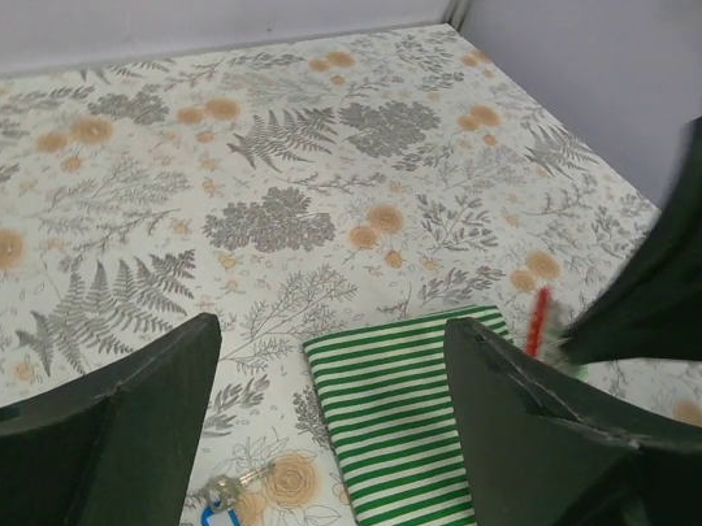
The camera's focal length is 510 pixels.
Operator: Work out how far the spot at pixel (183, 13) is from the camera's viewpoint.
(1) 1049 millimeters
(2) 638 millimeters
(3) 388 millimeters
Robot: (2)
Operator: How far off is the spot at pixel (566, 317) from whoever took this picture?
(1) 526 millimeters
(2) 852 millimeters
Robot: (1)
Operator: What's the range from the camera to the spot at pixel (502, 266)?
(1) 1131 millimeters
(2) 547 millimeters
(3) 380 millimeters
(4) 786 millimeters
Robot: (2)
Operator: Find the distance between the spot at pixel (502, 266) and the spot at pixel (183, 13).
(1) 1972 millimeters
(2) 1251 millimeters
(3) 504 millimeters
(4) 794 millimeters
Robot: (3)
Operator: Tell me the distance between the camera and the spot at pixel (187, 52).
(1) 309 millimeters
(2) 1391 millimeters
(3) 2953 millimeters
(4) 655 millimeters
Robot: (4)
Operator: What is the distance between the camera and the spot at pixel (100, 252)?
(1) 442 millimeters
(2) 2139 millimeters
(3) 973 millimeters
Robot: (1)
Operator: Which has the larger depth value, the spot at pixel (269, 482) or the spot at pixel (176, 496)?
(1) the spot at pixel (269, 482)
(2) the spot at pixel (176, 496)
Robot: (1)
